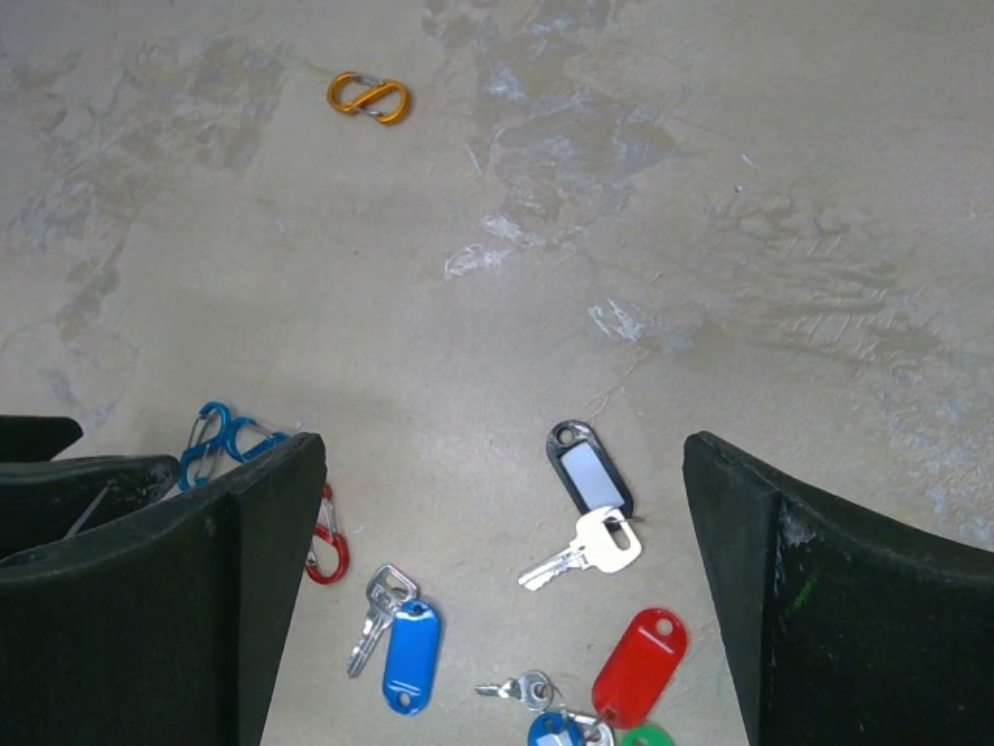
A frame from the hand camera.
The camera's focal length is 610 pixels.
Q: Suppose something hits the blue-tagged key at 412,656 on the side next to the red tag at 643,661. Does the blue-tagged key at 412,656 move right or left in the image? Answer in JSON.
A: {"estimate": "left"}
Q: Which way would a fan aimed from the orange S-shaped clip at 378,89 at the red tag at 643,661 push the air, right or left as seen by the camera? Answer in JSON.
A: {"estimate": "right"}
Q: If the items were listed from top to bottom as they appear in the image, would the orange S-shaped clip come before the red tag at 643,661? Answer in JSON.
A: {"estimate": "yes"}
Q: Cropping away the upper part of the picture bit by bit, which of the orange S-shaped clip or the blue-tagged key at 412,656 is the last to remain? Answer in JSON.
A: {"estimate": "the blue-tagged key"}
